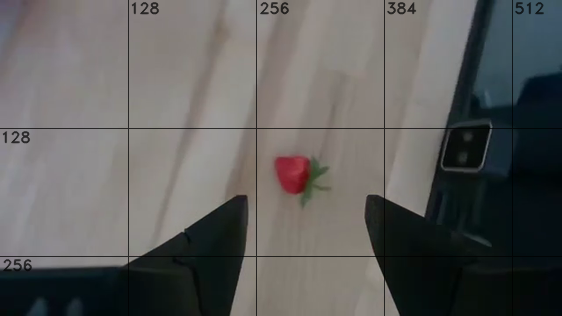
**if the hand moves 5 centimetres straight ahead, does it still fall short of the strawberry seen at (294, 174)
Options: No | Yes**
Yes

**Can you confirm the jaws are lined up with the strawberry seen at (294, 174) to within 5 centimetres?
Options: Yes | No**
Yes

